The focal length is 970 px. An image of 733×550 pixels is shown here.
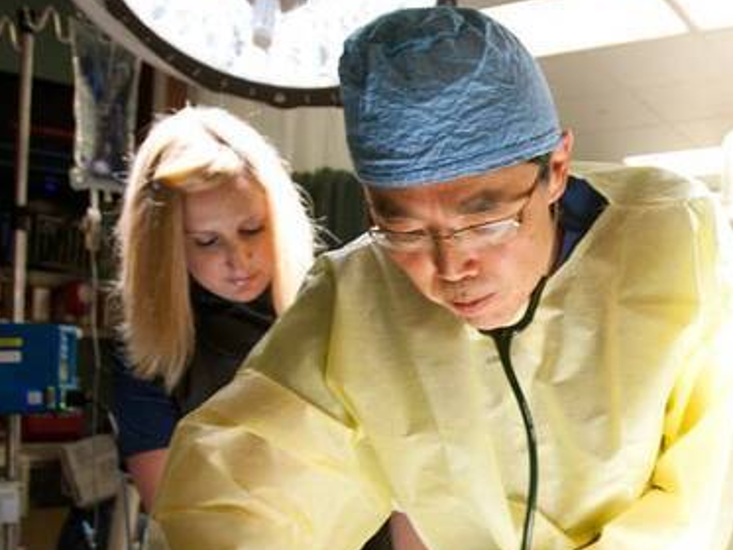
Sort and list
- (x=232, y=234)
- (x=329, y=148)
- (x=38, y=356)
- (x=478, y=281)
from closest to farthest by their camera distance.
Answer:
(x=478, y=281), (x=232, y=234), (x=38, y=356), (x=329, y=148)

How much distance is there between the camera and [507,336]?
0.89 metres

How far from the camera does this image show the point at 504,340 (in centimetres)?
89

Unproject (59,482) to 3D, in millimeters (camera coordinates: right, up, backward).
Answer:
(-1062, -719, -3360)

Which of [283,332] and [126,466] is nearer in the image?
[283,332]

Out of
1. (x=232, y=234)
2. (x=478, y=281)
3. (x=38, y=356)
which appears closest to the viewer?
(x=478, y=281)

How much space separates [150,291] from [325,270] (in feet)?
1.66

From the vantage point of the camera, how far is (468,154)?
804 mm

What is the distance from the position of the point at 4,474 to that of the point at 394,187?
2233mm

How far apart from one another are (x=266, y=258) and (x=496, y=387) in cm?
62

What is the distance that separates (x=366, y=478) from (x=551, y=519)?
0.59ft

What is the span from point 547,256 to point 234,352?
69cm

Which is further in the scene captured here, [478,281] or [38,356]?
[38,356]

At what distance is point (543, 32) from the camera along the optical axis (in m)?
3.96

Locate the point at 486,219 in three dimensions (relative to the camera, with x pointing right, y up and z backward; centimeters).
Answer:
(10, 5, -81)

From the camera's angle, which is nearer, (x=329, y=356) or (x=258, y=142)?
(x=329, y=356)

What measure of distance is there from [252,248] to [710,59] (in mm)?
3434

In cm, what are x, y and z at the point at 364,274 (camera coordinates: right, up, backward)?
(0, 0, -96)

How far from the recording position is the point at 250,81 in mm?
941

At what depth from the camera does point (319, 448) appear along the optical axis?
89cm

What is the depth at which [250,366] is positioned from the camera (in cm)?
90

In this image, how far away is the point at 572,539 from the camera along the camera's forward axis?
905 millimetres

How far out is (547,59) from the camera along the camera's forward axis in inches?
168
